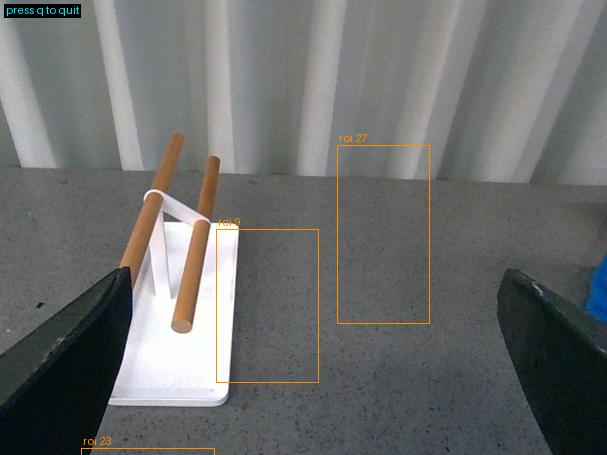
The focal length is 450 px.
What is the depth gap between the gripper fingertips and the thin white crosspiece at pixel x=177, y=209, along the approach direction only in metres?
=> around 0.262 metres
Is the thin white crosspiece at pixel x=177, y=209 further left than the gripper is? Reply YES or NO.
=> YES
